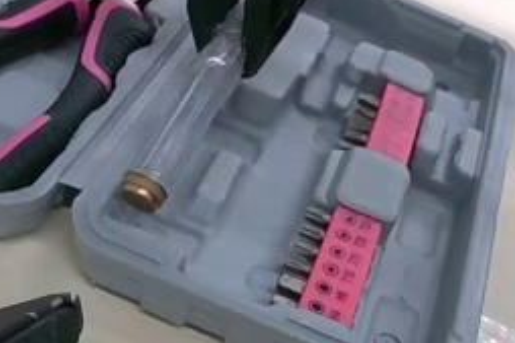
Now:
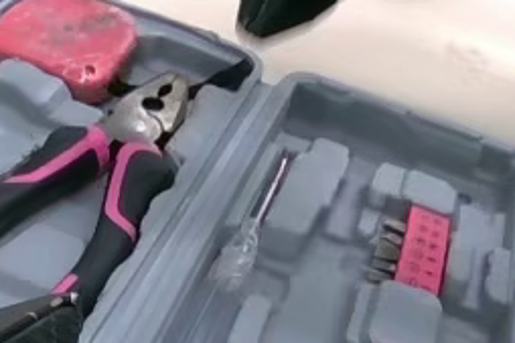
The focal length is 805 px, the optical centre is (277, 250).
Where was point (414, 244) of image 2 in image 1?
[387, 117]
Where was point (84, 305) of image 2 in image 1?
[56, 145]
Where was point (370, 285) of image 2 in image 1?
[341, 151]
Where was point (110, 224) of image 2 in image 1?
[86, 73]
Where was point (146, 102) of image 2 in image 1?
out of view
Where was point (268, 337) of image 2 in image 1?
[237, 191]
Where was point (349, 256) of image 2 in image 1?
[323, 128]
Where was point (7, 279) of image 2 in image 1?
out of view
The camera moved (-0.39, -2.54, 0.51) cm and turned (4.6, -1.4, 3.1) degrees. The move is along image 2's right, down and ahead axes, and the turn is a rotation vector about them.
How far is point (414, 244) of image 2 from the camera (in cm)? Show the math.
Match in image 1: (387, 117)
Lens distortion: small
With the camera's turn undone = (387, 117) rotated by (-4.6, 1.4, -3.1) degrees = (400, 176)
Parallax in y = 176 - 244 = -68 px
Pixels from centre = 176 - 250 = -74 px
Depth = (focal length × move down - pixels from centre × move ahead) / parallax = (805 × (-2.54) - (-74) × 0.51) / (-68) = (-2044.7 - (-37.74)) / (-68) = -2006.96 / (-68) = 29.5 cm
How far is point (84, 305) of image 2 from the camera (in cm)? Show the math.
Match in image 1: (56, 145)
Lens distortion: small
With the camera's turn undone = (56, 145) rotated by (-4.6, 1.4, -3.1) degrees = (75, 222)
Parallax in y = 222 - 305 = -83 px
Pixels from centre = 222 - 250 = -28 px
Depth = (focal length × move down - pixels from centre × move ahead) / parallax = (805 × (-2.54) - (-28) × 0.51) / (-83) = (-2044.7 - (-14.28)) / (-83) = -2030.42 / (-83) = 24.5 cm
